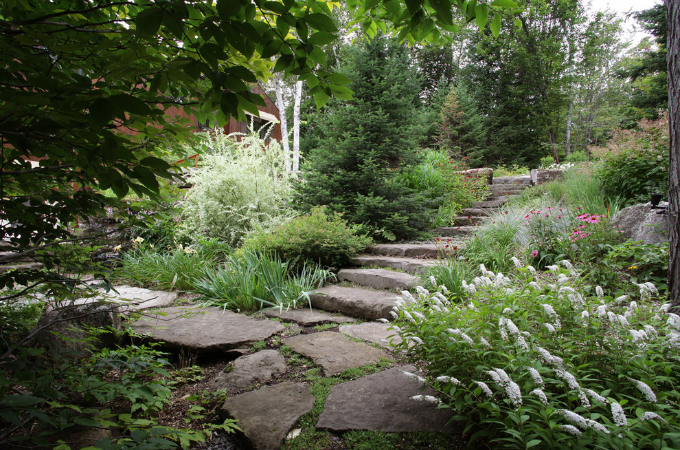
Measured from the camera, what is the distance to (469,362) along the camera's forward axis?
1.37 metres

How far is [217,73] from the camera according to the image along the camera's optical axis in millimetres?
867

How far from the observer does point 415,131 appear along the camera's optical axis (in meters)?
6.03

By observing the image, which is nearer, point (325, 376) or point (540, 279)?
point (325, 376)

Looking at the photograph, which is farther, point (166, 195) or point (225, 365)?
point (225, 365)

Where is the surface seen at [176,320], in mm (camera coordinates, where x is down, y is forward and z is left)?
(844, 3010, 1443)

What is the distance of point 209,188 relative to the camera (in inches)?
236

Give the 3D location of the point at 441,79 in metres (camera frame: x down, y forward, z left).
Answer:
(-8.93, 21.00, -6.23)

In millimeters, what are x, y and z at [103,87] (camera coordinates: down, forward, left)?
(-443, 1104, 764)

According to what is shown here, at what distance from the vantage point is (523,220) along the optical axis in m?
4.49

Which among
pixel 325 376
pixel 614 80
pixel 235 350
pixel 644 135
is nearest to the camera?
pixel 325 376

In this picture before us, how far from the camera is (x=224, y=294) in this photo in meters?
3.73

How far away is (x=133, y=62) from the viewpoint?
921 mm

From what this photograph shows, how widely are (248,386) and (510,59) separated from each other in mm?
21888

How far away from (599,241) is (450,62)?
875 inches

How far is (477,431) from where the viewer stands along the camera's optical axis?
4.80 feet

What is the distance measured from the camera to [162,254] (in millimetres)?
5699

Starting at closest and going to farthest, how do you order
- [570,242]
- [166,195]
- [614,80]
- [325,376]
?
[166,195] < [325,376] < [570,242] < [614,80]

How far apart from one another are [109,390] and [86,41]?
4.08 feet

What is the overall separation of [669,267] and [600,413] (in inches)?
58.7

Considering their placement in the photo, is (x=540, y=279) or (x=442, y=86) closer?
(x=540, y=279)

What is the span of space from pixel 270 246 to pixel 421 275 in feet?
6.21

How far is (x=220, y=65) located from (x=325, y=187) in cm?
458
